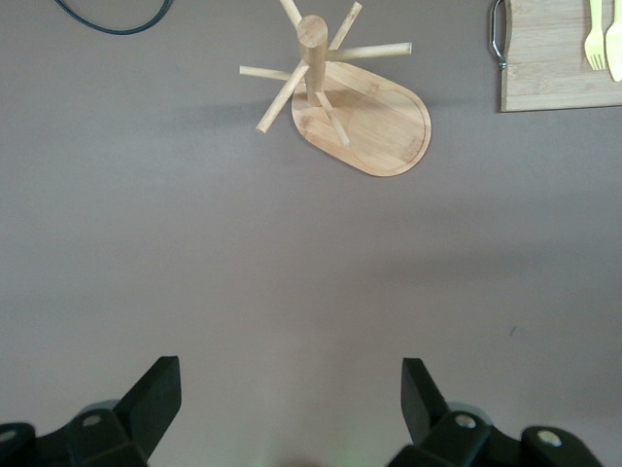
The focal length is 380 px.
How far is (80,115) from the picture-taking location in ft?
1.91

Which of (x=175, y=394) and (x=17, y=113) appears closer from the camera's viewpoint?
(x=175, y=394)

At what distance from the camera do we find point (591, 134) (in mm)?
578

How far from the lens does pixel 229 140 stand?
1.925 feet

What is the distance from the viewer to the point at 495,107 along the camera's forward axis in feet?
1.88

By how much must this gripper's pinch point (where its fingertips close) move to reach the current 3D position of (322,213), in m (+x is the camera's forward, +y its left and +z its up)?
(0.441, -0.023, 0.101)

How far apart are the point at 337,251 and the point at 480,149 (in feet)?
0.90

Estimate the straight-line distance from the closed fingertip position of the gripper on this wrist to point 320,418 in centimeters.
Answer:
56.8

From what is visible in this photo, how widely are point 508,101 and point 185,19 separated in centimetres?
49.7

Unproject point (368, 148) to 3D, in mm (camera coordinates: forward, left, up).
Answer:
(576, -84, 137)

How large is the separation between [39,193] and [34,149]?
0.226 ft

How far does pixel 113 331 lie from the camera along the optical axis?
0.65 meters

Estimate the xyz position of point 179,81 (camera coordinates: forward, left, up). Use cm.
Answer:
(57.2, 20.6, 23.9)

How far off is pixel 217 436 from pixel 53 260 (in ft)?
1.37

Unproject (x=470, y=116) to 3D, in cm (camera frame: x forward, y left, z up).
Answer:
(57.6, -24.1, 18.7)

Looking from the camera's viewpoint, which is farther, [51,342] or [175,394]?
[51,342]

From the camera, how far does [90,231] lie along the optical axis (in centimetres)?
61.5

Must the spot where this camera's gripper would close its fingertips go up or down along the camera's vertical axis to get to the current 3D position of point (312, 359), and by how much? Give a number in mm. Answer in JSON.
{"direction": "down", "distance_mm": 148}

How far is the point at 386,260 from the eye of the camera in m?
0.62

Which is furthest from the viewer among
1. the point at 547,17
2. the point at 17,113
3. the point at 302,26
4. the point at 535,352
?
the point at 535,352

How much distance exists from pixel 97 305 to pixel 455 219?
613mm

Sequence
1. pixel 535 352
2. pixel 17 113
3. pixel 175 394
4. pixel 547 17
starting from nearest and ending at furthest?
pixel 175 394 → pixel 547 17 → pixel 17 113 → pixel 535 352

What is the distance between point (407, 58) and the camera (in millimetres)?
563

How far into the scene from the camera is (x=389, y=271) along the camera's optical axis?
24.42 inches

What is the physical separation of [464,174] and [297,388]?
1.493 feet

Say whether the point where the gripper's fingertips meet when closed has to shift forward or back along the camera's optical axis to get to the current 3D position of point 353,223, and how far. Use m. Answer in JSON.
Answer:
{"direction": "forward", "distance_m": 0.443}

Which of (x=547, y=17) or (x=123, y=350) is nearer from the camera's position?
(x=547, y=17)
